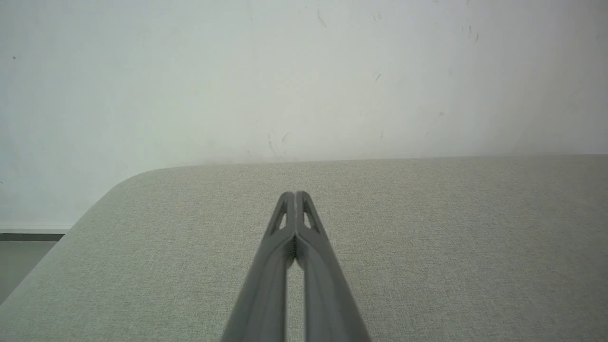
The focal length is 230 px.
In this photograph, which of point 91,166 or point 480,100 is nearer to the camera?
point 480,100

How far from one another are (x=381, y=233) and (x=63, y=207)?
37.23 inches

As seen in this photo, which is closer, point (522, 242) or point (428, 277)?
point (428, 277)

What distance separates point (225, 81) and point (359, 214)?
15.04 inches

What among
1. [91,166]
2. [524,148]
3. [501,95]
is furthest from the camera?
[91,166]

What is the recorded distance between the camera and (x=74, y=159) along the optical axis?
599 millimetres

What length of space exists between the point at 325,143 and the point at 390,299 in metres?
0.400

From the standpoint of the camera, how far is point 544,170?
0.375m

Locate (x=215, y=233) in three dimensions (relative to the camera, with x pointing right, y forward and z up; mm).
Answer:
(-103, 283, -81)

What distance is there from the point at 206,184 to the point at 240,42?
0.275 metres

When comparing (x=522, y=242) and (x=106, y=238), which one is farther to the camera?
(x=106, y=238)

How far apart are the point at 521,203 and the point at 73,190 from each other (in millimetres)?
1028

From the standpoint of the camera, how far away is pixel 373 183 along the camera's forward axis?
1.169 feet

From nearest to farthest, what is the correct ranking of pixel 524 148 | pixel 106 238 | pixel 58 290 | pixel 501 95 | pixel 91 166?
pixel 58 290, pixel 106 238, pixel 501 95, pixel 524 148, pixel 91 166

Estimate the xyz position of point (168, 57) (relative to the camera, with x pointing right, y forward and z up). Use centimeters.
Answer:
(-26.4, 45.8, 22.1)

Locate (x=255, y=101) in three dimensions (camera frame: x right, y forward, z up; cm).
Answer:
(-9.9, 50.8, 14.2)

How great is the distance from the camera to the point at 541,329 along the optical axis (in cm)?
17.5

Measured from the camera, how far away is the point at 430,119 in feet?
1.716

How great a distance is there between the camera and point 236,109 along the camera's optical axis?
519mm

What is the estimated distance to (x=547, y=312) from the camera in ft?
0.604

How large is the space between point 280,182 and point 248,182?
52 millimetres

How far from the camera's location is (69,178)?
63.6 centimetres

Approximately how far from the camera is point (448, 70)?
0.461m
